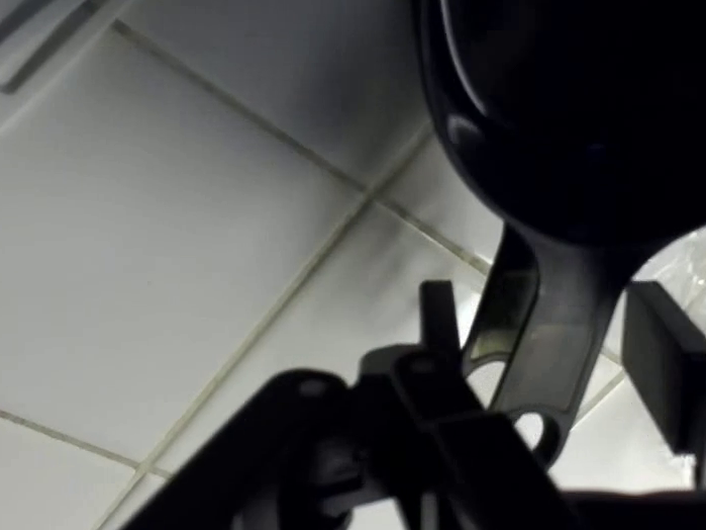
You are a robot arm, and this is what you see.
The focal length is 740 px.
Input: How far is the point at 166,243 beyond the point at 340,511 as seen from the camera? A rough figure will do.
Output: 7 cm
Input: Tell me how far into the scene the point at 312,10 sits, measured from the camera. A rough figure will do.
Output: 17 cm
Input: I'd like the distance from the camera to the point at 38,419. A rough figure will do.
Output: 22 cm
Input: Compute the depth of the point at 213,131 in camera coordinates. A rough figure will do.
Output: 18 cm
